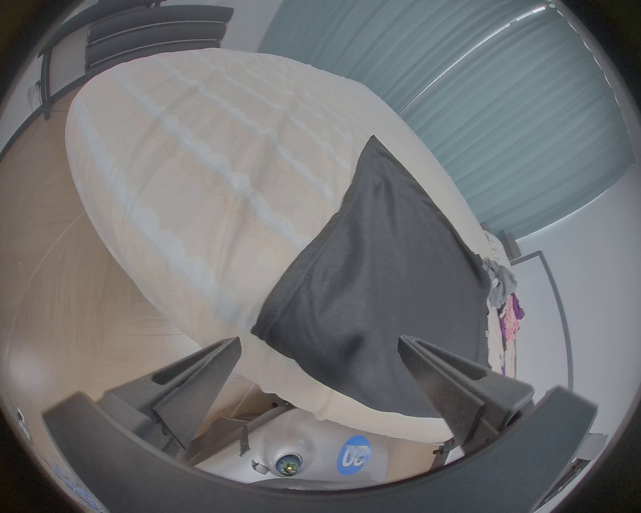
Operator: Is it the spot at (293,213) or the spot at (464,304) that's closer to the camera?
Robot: the spot at (293,213)
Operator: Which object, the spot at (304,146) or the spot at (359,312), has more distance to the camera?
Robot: the spot at (304,146)
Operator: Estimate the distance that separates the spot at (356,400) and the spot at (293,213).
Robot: 17.3 cm
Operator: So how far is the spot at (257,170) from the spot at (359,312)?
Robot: 16.1 cm
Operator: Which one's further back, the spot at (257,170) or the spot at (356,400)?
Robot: the spot at (257,170)
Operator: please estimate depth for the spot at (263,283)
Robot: 12.2 cm
